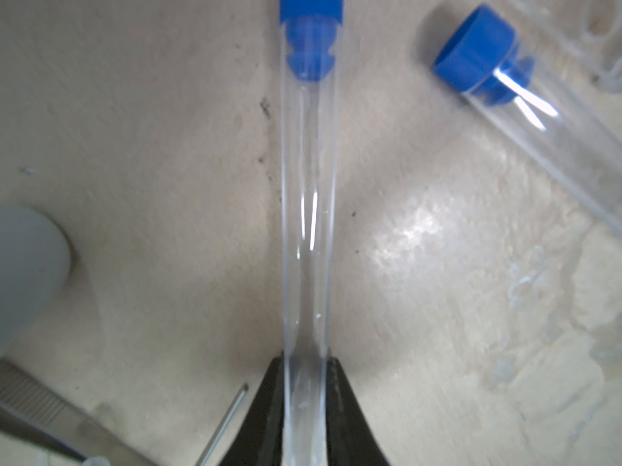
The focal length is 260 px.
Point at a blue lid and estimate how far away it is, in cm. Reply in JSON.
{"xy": [480, 44], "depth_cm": 6.3}
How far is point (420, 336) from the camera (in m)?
0.09
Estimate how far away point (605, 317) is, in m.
0.09
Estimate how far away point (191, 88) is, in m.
0.07
